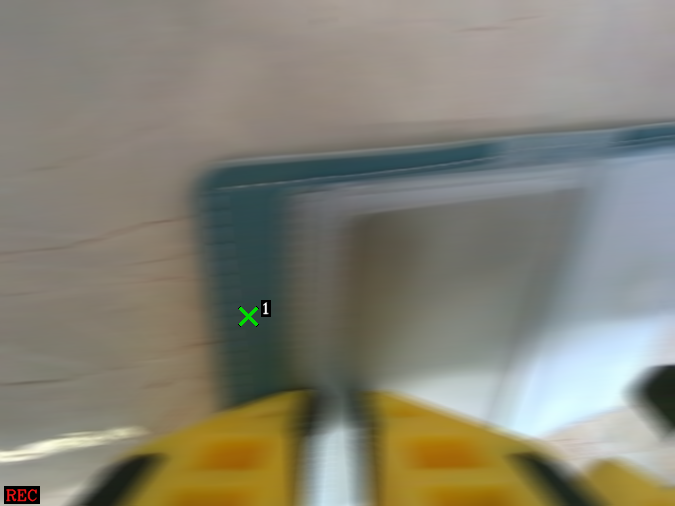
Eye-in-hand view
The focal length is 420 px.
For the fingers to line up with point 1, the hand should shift 1.6 centimetres to the left.
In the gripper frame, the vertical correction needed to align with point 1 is 2.8 centimetres up.
